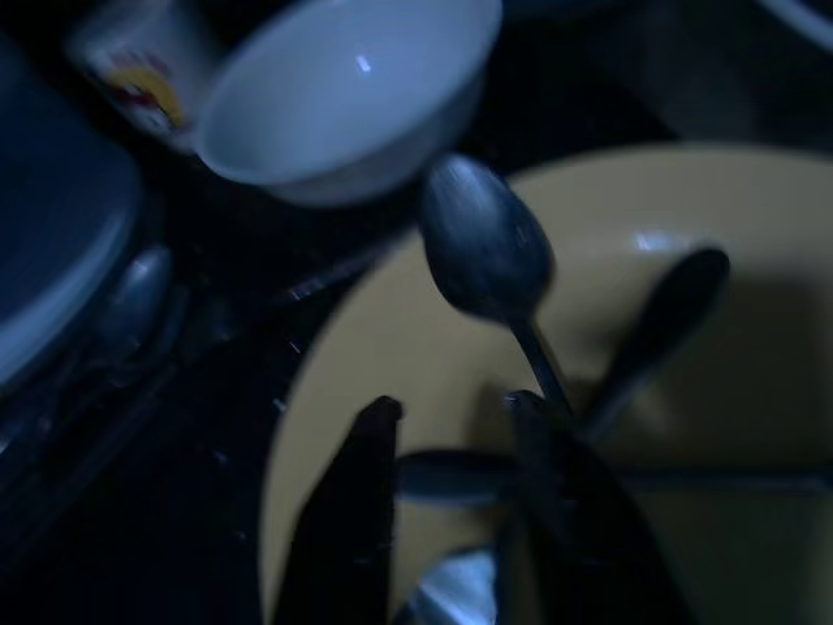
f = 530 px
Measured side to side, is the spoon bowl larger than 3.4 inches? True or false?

False.

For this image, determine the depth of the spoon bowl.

Roughly 5.8 inches.

